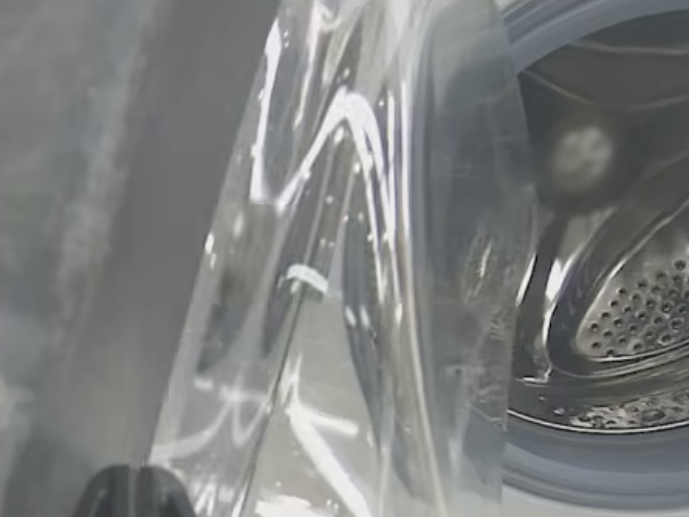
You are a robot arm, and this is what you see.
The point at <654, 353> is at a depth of 0.549 metres.
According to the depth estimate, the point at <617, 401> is 0.557 metres from the camera.
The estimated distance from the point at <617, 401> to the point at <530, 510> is 0.091 metres.
